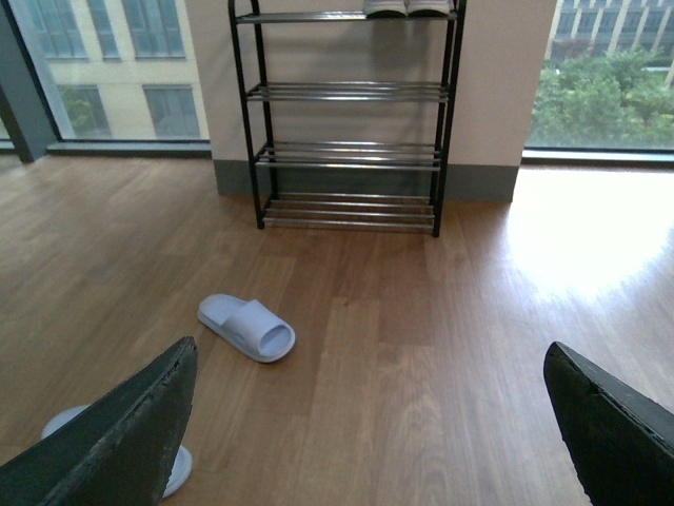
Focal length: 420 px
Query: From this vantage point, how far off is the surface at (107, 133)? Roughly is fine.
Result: 1694 mm
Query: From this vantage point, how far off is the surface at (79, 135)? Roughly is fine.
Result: 1710 mm
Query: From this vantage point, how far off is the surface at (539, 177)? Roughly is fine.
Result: 1430 mm
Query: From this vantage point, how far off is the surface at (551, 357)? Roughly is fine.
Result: 96 mm
